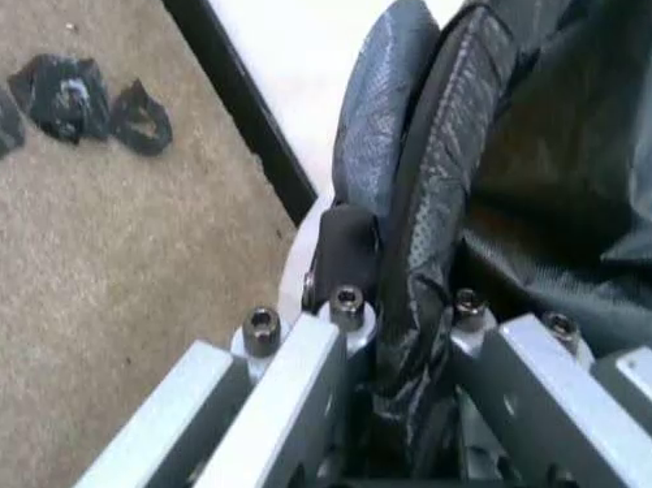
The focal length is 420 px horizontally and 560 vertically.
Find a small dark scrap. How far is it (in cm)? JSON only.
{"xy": [141, 125], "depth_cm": 44.4}
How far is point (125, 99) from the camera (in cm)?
44.0
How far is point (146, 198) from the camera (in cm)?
42.7
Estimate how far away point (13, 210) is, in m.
0.341
